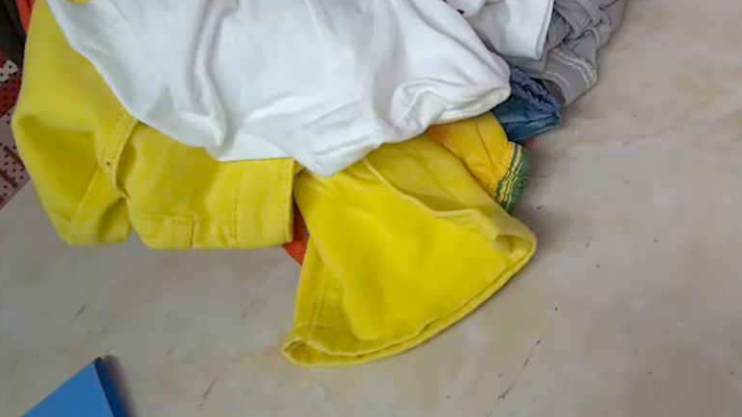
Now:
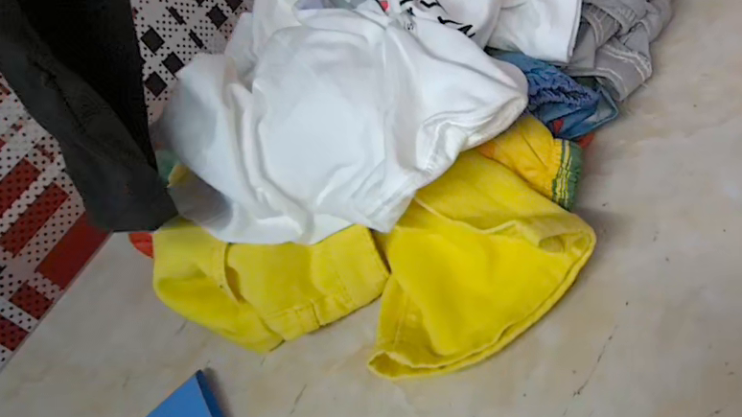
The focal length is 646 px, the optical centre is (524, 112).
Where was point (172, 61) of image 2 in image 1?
hidden
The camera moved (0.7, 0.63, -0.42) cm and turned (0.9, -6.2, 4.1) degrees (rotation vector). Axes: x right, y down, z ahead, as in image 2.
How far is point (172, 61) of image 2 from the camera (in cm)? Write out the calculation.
Same point in image 1: hidden, so can't triangulate
Estimated depth ~ 74.3 cm
